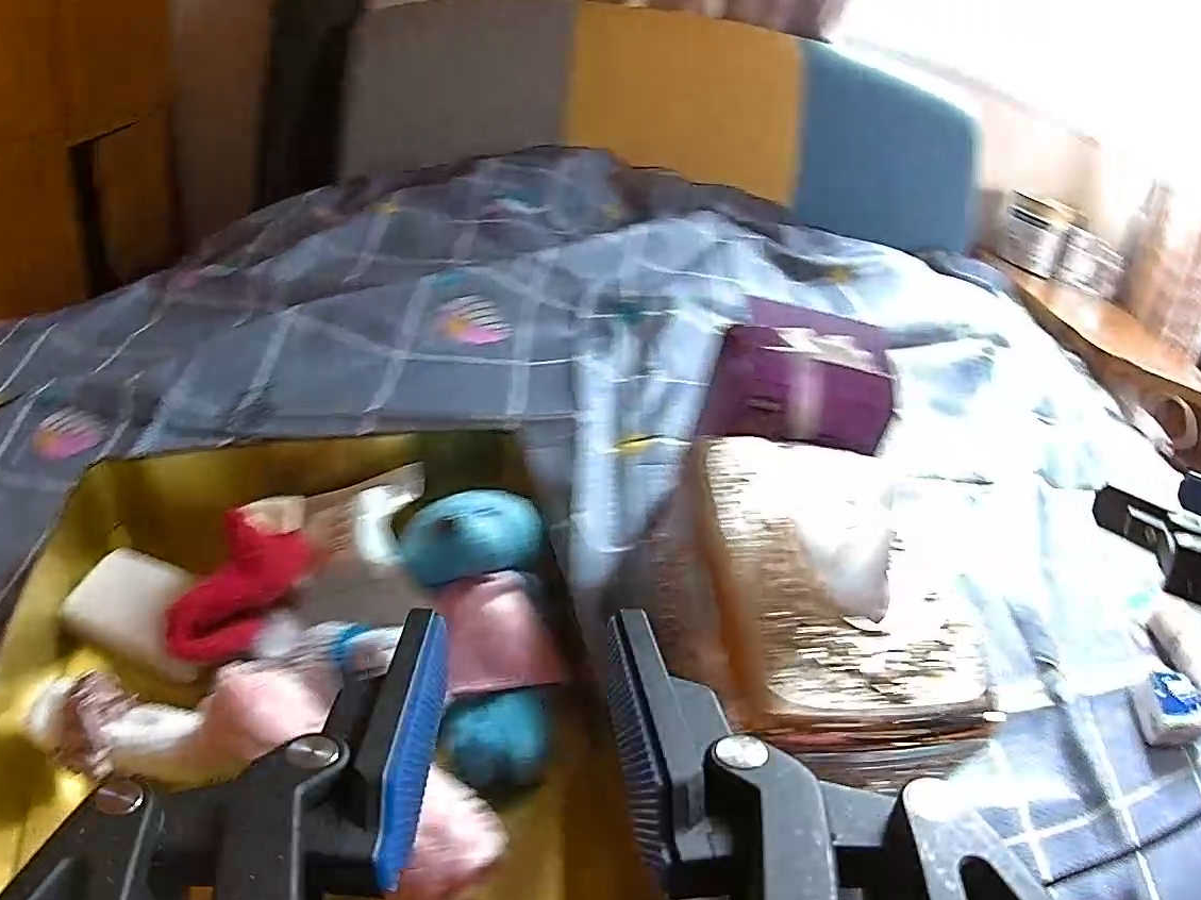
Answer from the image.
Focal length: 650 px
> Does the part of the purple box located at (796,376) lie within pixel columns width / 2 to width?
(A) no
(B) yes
B
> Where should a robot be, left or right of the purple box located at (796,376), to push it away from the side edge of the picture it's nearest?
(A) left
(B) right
B
